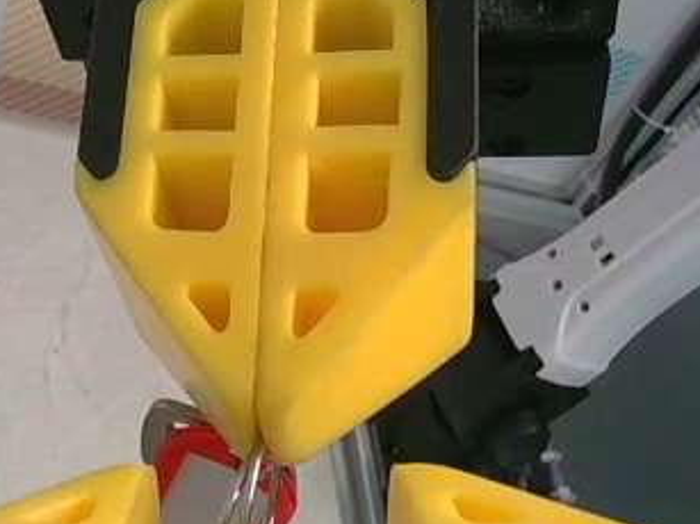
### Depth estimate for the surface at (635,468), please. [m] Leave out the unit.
0.693

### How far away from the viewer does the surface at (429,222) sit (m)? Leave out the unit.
0.104

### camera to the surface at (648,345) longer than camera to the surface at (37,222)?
Yes

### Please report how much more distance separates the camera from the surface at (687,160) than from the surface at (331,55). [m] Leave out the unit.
0.343

